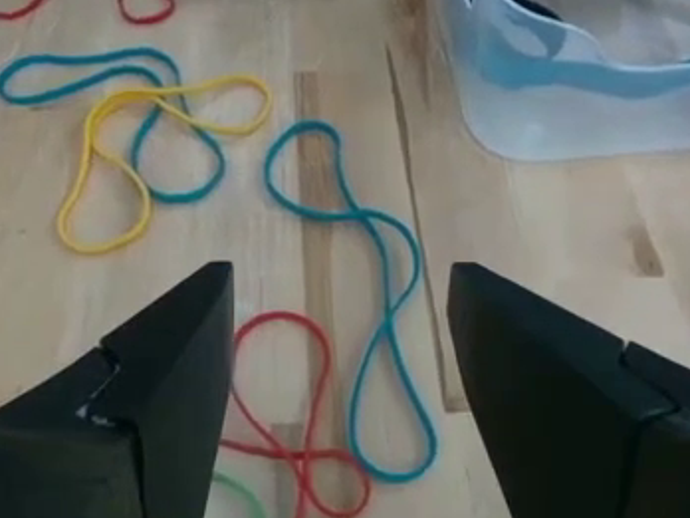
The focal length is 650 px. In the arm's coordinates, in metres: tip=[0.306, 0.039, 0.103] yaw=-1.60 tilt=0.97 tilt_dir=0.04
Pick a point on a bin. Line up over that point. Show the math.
Bin: at (655, 50)
Going straight down, the gripper lands at: (362, 457)
Offset right in the image: about 0.144 m
Offset up in the image: about 0.172 m
Image right, in the arm's axes = (cos(yaw), sin(yaw)) = (cos(-1.60), sin(-1.60)) = (-0.029, -1.000)
Image up, in the arm's axes = (-sin(yaw), cos(yaw)) = (1.000, -0.029)
Move = offset right * image right + offset up * image up = 0.144 * (-0.029, -1.000) + 0.172 * (1.000, -0.029) = (0.168, -0.149) m
Target = tip + move = (0.306, 0.039) + (0.168, -0.149) = (0.474, -0.110) m
Length of the move = sqrt(0.168^2 + (-0.149)^2) = 0.225 m
Lined up already (within 0.02 m)? 0.225 >= 0.02, so no
